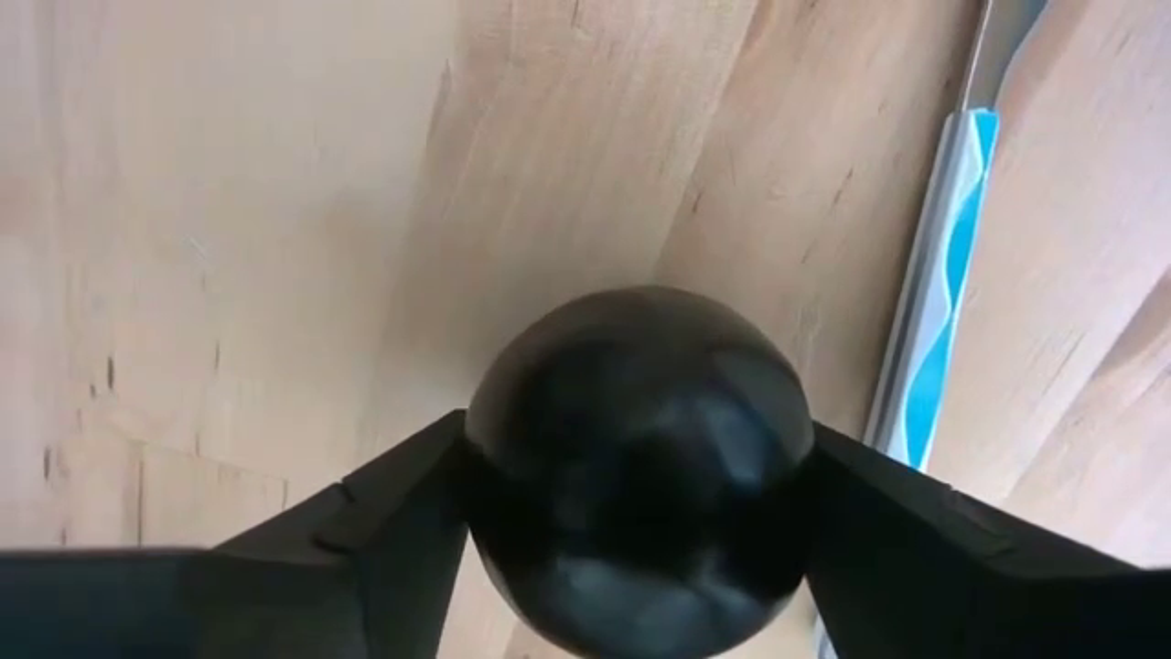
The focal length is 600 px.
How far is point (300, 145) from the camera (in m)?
0.102
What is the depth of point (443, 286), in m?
0.111
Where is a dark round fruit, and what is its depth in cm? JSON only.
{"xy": [641, 427], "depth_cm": 7.7}
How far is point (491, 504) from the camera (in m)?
0.085
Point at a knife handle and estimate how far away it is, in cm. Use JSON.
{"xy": [908, 399], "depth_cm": 11.1}
